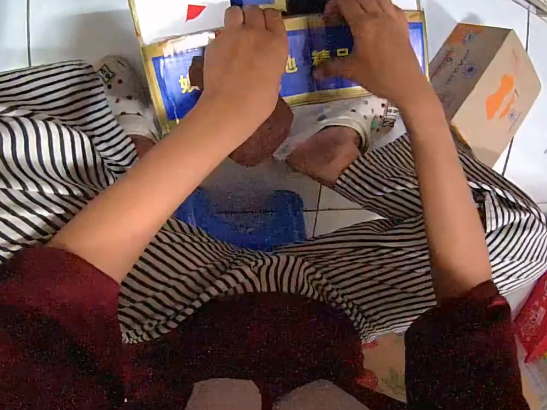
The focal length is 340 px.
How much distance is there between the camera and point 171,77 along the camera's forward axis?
1.013ft

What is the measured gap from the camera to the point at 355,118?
49.5cm

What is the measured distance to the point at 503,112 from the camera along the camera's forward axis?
465 millimetres

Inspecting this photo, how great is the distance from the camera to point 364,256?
39.6 cm

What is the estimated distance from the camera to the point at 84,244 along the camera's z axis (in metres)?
0.192

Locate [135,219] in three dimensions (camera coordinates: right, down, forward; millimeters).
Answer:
(-88, 9, 209)

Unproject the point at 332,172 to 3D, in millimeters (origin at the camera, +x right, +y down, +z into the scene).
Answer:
(82, -45, 472)

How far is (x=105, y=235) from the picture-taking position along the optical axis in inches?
7.81

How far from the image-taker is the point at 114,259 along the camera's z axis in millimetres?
205

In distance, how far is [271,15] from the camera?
27.0cm

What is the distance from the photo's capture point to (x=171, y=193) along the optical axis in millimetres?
221
